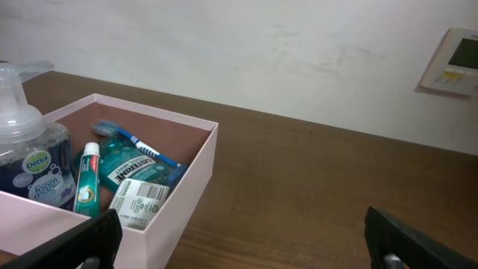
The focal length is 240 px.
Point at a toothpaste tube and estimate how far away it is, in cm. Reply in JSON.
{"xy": [88, 180], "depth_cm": 28.1}
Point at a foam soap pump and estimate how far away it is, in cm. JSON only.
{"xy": [30, 166], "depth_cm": 22.6}
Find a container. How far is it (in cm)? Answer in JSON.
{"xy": [176, 204], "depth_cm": 23.3}
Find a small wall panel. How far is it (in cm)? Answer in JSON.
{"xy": [454, 60], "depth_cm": 50.5}
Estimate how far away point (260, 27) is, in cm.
53.8
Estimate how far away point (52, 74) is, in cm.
63.8
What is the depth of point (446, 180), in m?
0.482
